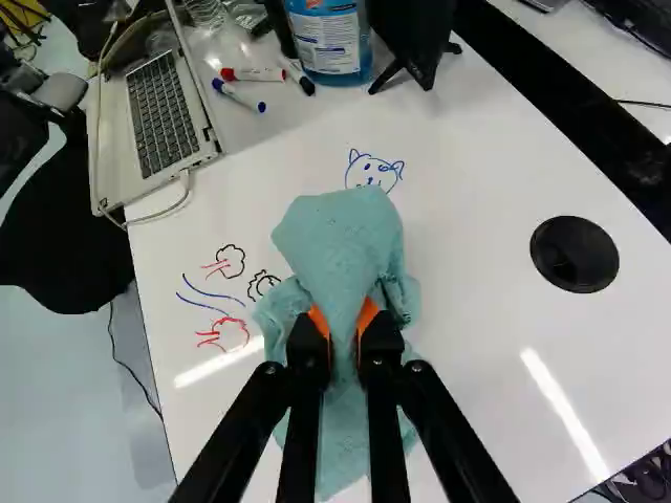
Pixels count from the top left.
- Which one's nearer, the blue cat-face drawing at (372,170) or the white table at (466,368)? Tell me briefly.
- Should be the white table.
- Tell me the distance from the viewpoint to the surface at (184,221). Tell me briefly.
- 367 millimetres from the camera.
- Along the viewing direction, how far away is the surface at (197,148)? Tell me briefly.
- I'd estimate 387 millimetres.
